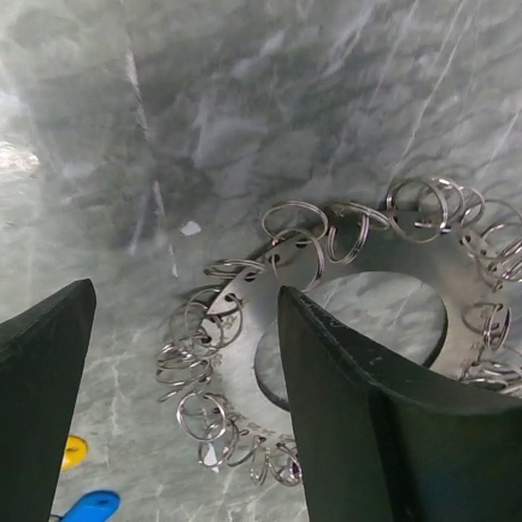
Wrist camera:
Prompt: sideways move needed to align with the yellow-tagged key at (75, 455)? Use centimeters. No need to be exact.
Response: Roughly 5 cm to the left.

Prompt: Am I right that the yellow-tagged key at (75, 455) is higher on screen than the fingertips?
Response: No.

